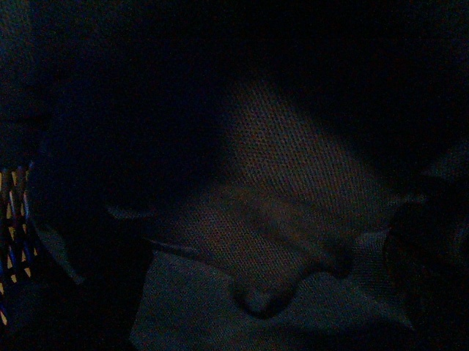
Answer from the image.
Question: What is the depth value of the clothes near <279, 168>?
[A] 8 centimeters
[B] 29 centimeters
[C] 15 centimeters
Answer: A

Question: What up/down adjustment of the end effector, in its own frame, centers it on the clothes near <279, 168>?
[A] up: 3 centimeters
[B] down: 3 centimeters
Answer: A

